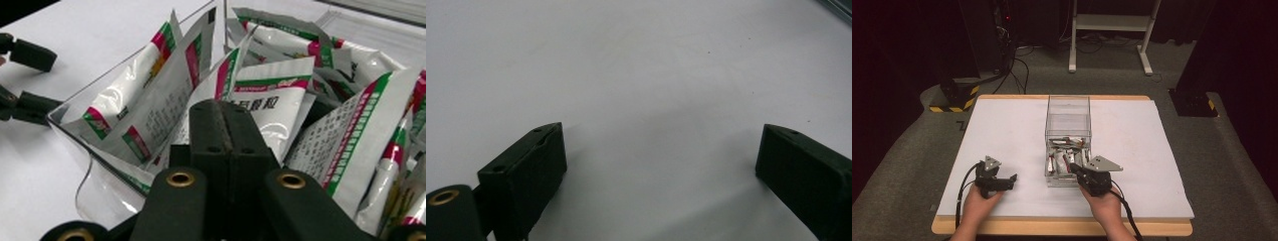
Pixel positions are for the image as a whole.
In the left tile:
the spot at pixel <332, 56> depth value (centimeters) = 18.1
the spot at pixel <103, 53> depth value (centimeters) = 35.7
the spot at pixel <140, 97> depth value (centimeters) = 15.6
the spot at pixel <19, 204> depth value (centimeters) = 22.3
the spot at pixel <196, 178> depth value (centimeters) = 7.3
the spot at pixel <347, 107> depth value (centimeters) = 12.0
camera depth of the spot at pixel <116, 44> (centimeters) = 36.9
